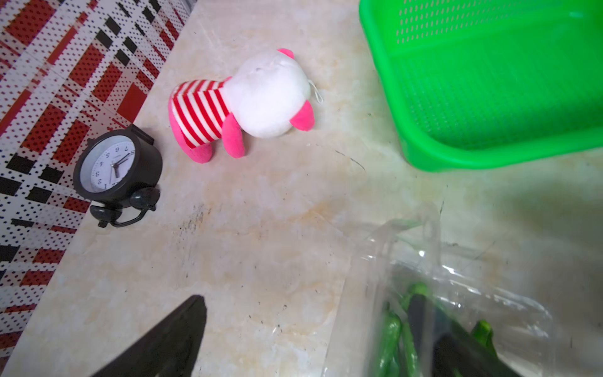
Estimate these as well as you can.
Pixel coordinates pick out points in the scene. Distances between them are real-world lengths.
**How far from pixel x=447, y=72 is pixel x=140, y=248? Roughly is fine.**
50 centimeters.

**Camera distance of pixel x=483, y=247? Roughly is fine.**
24 centimeters.

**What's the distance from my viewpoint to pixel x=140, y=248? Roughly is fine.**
30 centimeters.

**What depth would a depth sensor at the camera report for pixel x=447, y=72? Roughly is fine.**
31 centimeters.

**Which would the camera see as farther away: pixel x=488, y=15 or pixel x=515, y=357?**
Pixel x=488, y=15.

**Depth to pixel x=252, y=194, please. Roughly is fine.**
30 centimeters.

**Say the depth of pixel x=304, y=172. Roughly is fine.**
30 centimeters.

